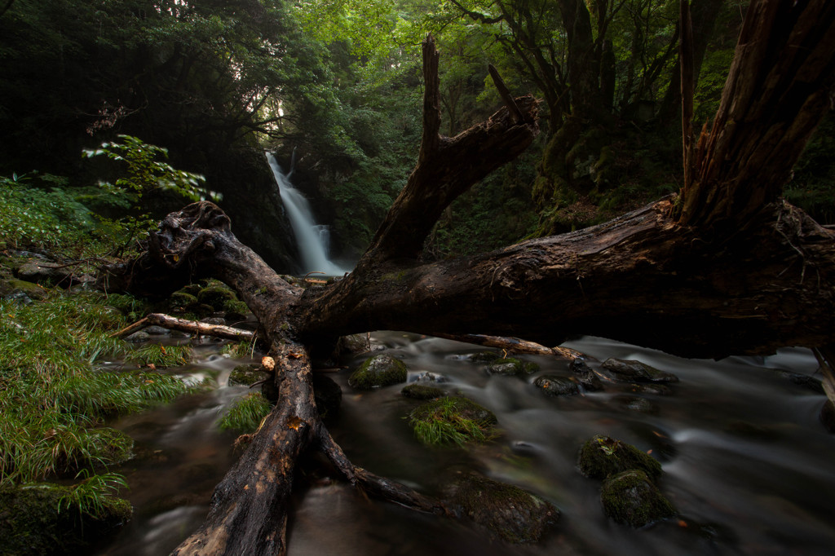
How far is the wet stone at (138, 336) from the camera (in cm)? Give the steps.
Edges: (124, 338), (149, 337)
Actual size ~ 37.2 cm
Size in pixels = sqrt((149 - 124)**2 + (338 - 337)**2) = 25 px
Focal length ~ 360 px
Depth = focal length * actual size / size in pixels = 360 * 37.2 / 25 = 535.7 cm
